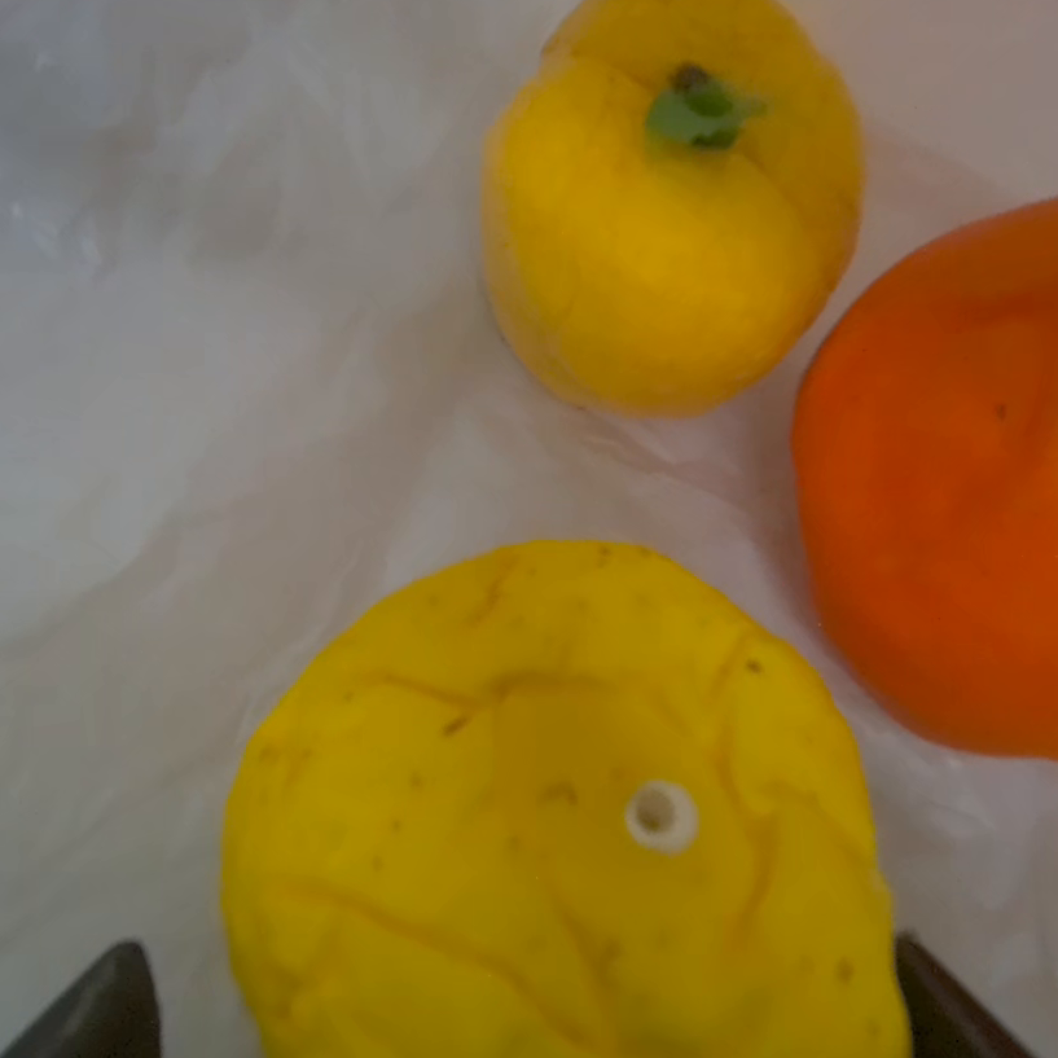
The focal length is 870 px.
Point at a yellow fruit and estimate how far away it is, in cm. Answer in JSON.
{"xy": [556, 882], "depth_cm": 7.1}
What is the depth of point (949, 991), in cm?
8.3
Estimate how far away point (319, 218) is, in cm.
17.8
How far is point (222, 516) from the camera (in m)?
0.15
